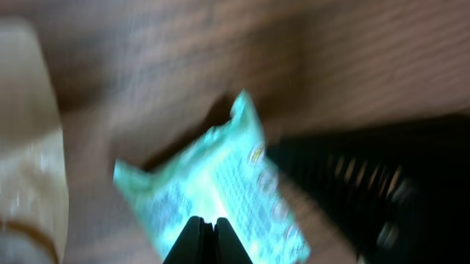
Which side of the teal packet located at 216,182, left or right from the camera's view, can a gripper come in from sideways with no risk of bumping the tan Pantree pouch located at 0,191?
right
If the tan Pantree pouch located at 0,191 started tipping sideways toward the teal packet located at 216,182, which side of the tan Pantree pouch located at 0,191, right or left as the camera sees it, would need a brace?
right
